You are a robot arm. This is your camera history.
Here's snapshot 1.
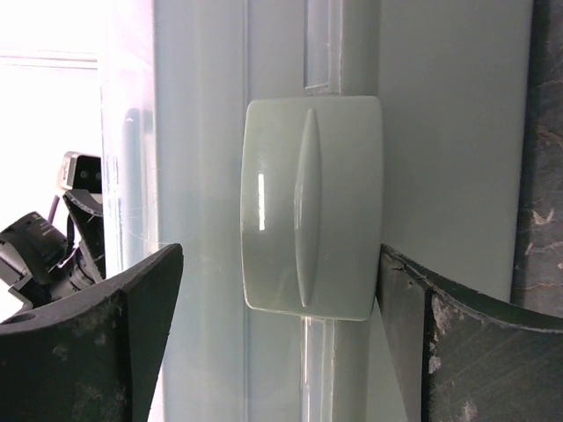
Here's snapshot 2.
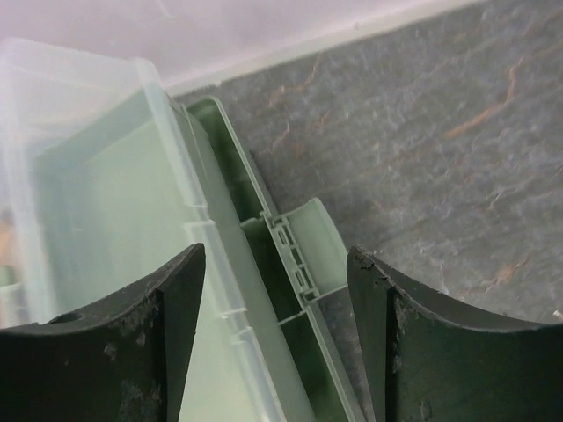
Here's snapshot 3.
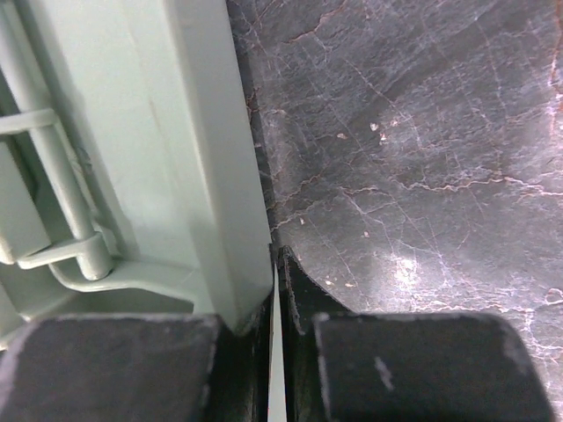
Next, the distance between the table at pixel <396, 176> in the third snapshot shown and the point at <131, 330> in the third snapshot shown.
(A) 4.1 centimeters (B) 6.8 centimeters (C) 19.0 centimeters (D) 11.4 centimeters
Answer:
(D)
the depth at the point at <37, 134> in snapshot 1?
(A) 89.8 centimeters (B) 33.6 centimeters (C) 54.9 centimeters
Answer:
(A)
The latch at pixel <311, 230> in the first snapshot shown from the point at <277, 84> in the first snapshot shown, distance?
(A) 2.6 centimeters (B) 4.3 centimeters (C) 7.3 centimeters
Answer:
(C)
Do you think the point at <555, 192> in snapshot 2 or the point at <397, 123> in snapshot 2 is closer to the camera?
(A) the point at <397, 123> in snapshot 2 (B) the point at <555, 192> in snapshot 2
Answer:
(B)
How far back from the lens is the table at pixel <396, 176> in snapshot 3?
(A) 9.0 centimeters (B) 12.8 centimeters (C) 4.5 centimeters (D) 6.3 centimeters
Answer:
(B)
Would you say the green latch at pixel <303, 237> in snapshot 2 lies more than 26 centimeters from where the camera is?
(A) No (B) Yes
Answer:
(B)
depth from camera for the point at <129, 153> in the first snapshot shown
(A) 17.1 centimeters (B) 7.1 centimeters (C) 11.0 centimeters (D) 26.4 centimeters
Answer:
(A)
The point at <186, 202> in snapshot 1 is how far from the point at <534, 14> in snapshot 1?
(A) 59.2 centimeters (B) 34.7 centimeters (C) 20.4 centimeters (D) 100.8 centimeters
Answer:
(C)
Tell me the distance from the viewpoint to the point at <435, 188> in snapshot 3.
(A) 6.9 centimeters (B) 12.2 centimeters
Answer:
(B)
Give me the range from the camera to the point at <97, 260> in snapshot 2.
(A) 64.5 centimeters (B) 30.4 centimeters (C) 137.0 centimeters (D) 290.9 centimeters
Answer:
(B)
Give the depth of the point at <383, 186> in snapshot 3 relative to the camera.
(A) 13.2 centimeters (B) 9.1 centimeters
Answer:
(A)
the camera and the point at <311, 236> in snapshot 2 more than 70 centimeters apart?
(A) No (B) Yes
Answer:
(A)
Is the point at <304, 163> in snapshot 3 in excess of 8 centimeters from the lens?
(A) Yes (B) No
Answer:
(A)
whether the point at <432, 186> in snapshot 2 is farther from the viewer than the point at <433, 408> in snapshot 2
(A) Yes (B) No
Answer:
(A)
